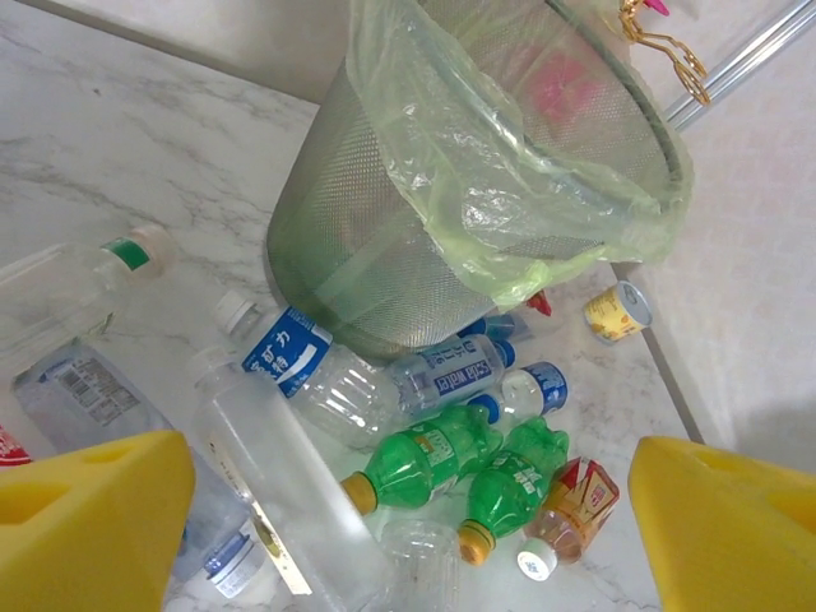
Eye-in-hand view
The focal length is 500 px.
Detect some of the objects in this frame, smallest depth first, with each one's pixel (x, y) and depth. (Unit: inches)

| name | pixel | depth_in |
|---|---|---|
| green plastic bag | [519, 138] | 9.4 |
| metal mesh trash can | [463, 158] | 9.9 |
| clear plastic bottle | [75, 397] | 11.3 |
| clear plastic bottle | [56, 295] | 12.5 |
| clear plastic bottle | [328, 557] | 12.7 |
| green plastic bottle | [413, 466] | 15.2 |
| clear plastic bottle | [356, 402] | 15.5 |
| clear plastic bottle | [425, 553] | 16.0 |
| green plastic bottle | [508, 494] | 16.8 |
| clear plastic bottle | [454, 370] | 18.0 |
| clear plastic bottle | [578, 504] | 18.2 |
| clear plastic bottle | [541, 388] | 20.2 |
| yellow paper cup | [621, 311] | 27.0 |
| metal rod | [796, 19] | 27.5 |

